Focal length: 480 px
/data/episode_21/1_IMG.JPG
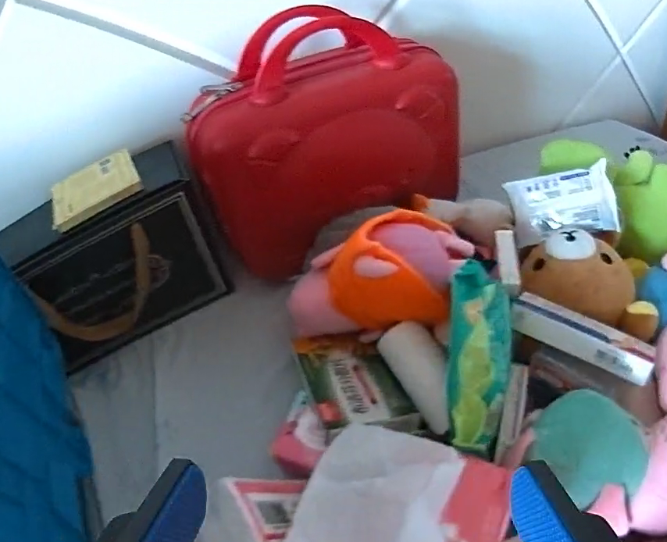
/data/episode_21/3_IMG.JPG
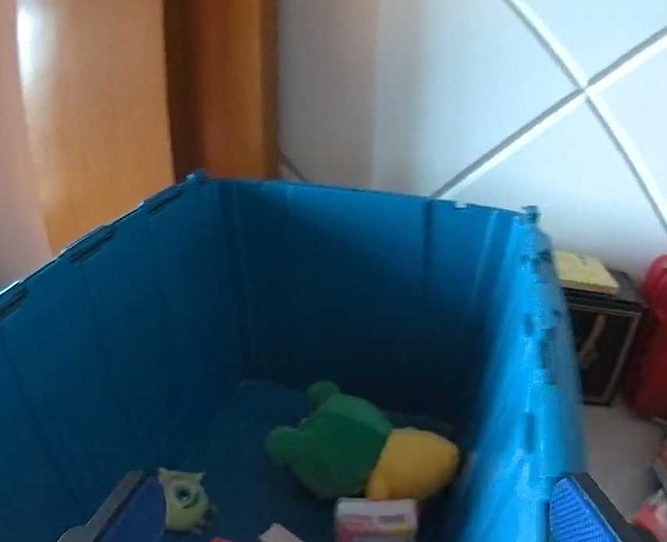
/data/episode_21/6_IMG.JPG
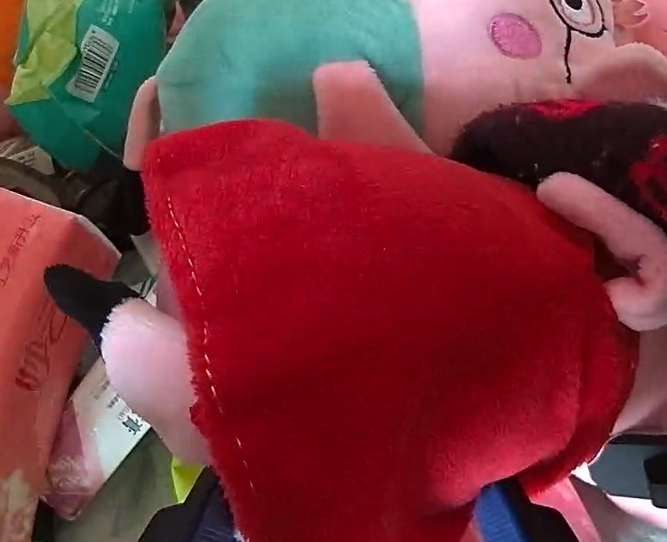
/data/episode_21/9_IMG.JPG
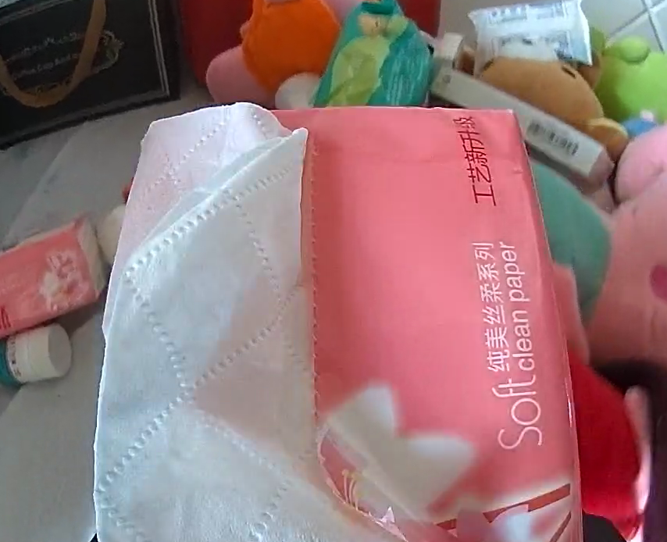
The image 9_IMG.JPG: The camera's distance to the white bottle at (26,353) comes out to 25 cm.
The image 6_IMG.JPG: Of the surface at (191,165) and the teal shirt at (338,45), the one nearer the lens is the surface at (191,165).
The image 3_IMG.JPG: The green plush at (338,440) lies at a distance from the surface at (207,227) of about 29 cm.
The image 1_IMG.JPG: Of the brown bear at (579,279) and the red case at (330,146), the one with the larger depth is the red case.
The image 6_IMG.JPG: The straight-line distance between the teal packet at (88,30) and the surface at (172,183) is 15 cm.
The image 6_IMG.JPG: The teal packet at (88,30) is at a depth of 17 cm.
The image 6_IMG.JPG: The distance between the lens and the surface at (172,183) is 9 cm.
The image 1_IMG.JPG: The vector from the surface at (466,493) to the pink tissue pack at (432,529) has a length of 4 cm.
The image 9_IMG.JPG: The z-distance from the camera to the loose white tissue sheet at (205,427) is 7 cm.
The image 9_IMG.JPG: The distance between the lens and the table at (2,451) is 23 cm.
